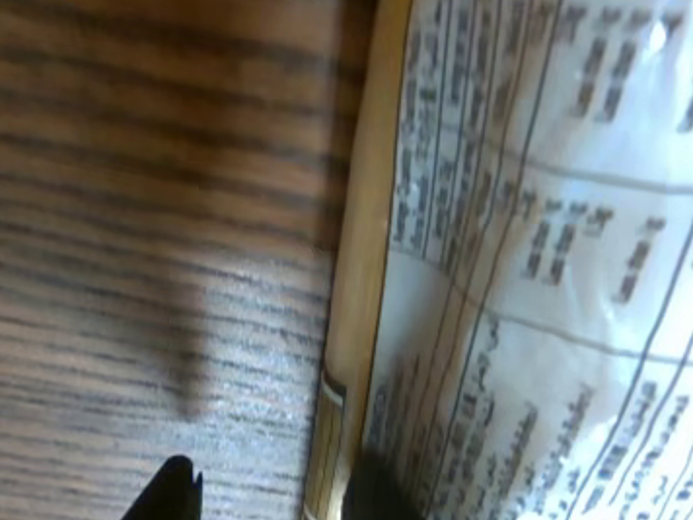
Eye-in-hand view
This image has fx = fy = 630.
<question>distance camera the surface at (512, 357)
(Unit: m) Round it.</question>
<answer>I'd say 0.07 metres.</answer>
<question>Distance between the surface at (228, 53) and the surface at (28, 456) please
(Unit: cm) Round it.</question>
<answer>I get 8 centimetres.</answer>
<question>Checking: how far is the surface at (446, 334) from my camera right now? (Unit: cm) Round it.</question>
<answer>Its depth is about 8 centimetres.</answer>
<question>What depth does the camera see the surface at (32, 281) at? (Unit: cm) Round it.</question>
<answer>It's 9 centimetres away.</answer>
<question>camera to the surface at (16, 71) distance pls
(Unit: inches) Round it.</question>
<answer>The surface at (16, 71) sits about 3 inches away.</answer>
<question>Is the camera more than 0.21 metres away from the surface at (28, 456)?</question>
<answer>No</answer>
